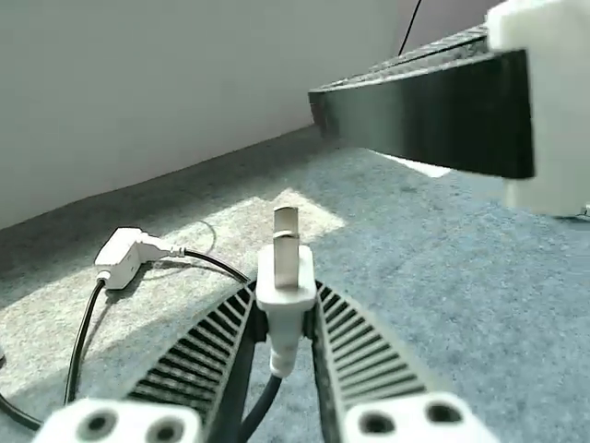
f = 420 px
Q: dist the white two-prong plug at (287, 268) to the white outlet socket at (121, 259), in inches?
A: Estimated: 9.2 inches.
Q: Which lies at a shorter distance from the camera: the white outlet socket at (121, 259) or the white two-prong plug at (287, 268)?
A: The white two-prong plug, it seems.
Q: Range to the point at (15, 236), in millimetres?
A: I'd estimate 393 millimetres.
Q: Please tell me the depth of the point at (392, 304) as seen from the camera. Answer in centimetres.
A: About 29.4 centimetres from the camera.
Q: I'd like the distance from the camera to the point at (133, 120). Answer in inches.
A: Depth: 17.3 inches.
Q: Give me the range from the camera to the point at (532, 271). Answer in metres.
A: The depth is 0.317 metres.
